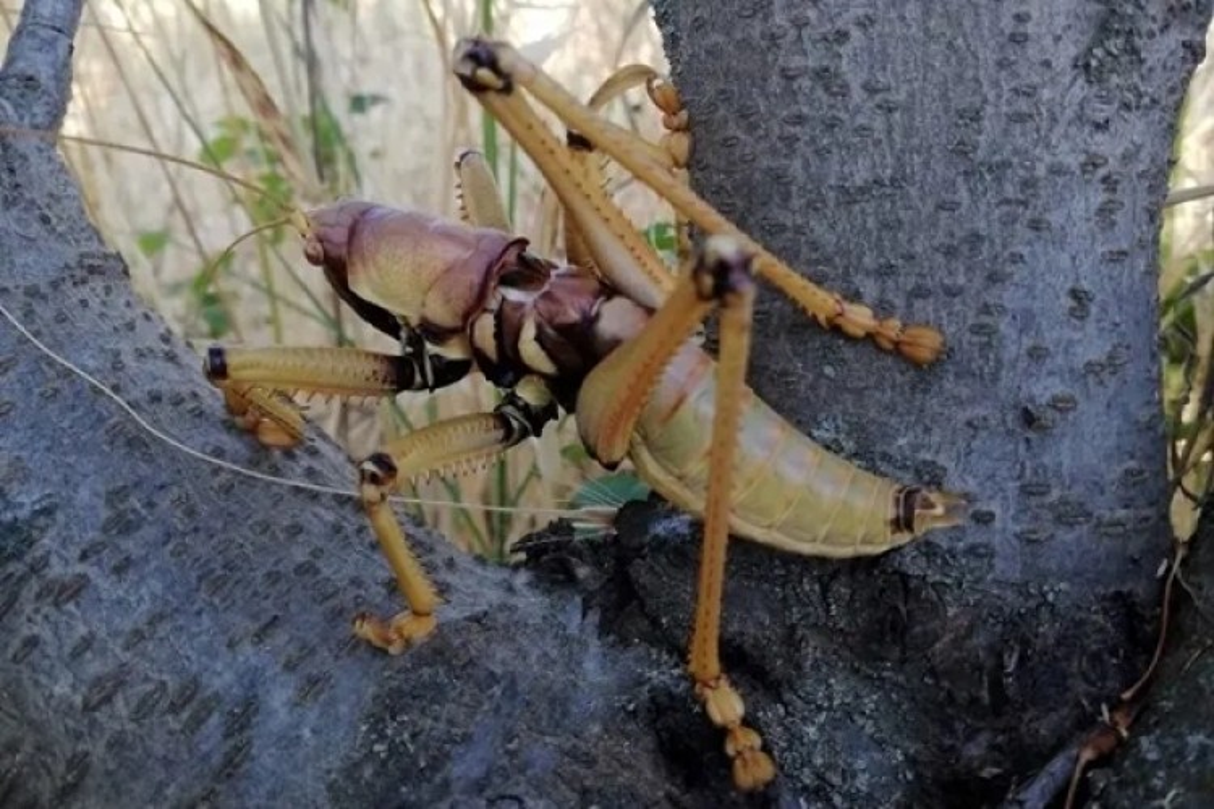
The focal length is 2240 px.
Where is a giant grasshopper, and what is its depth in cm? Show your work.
Position in the image: (581, 363)
Opposite edges: (303, 214), (912, 537)
Size in pixels = √((912 - 303)² + (537 - 214)²) = 689 px
Physical size ≈ 6.3 cm
Distance from the camera = focal length · physical size / size in pixels = 2240 · 6.3 / 689 = 20.5 cm
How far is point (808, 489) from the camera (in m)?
0.20
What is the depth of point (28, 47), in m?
0.23
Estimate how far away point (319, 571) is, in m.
0.20
